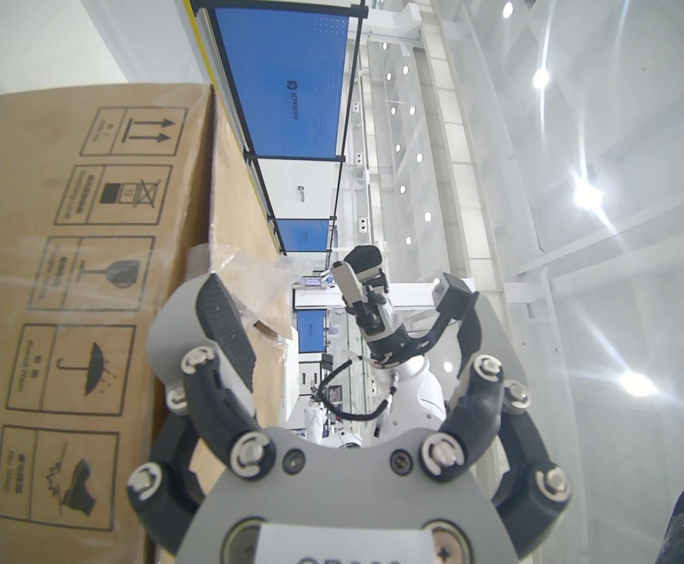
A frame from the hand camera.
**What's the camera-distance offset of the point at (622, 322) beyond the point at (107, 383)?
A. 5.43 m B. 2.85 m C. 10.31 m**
B

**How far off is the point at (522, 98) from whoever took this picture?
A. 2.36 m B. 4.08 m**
B

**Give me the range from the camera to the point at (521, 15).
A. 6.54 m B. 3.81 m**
B

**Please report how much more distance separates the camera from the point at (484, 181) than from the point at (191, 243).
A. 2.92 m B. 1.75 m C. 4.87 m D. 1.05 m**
C

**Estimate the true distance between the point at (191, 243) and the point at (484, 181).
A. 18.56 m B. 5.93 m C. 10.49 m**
B

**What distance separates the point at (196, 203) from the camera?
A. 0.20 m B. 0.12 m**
B

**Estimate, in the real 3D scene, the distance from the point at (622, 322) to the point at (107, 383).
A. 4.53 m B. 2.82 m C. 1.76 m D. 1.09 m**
A

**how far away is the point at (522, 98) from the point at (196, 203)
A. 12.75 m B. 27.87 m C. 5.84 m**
C

